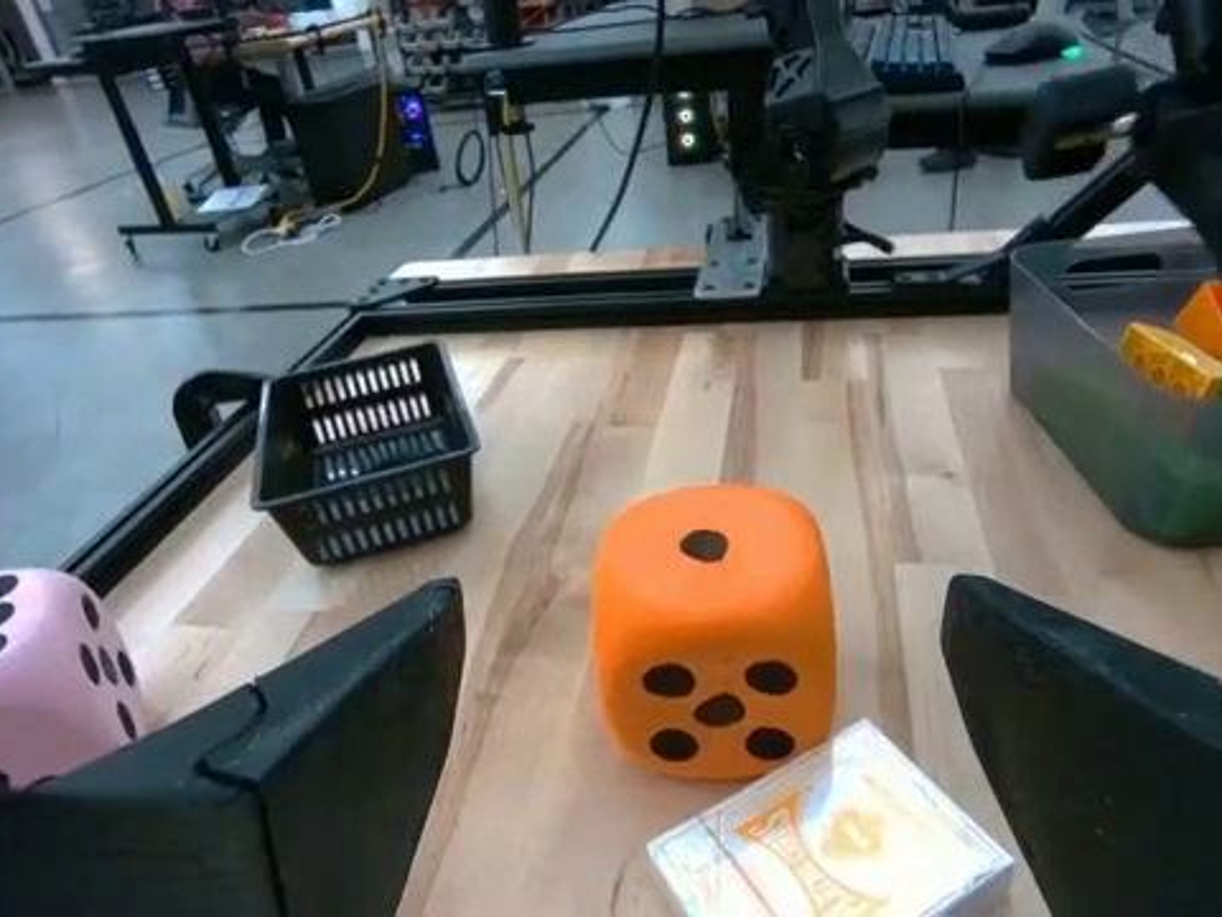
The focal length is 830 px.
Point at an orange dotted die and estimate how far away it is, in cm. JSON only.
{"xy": [714, 612], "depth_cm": 26.0}
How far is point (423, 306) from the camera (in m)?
0.690
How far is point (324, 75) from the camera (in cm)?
491.0
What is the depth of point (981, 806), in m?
0.278
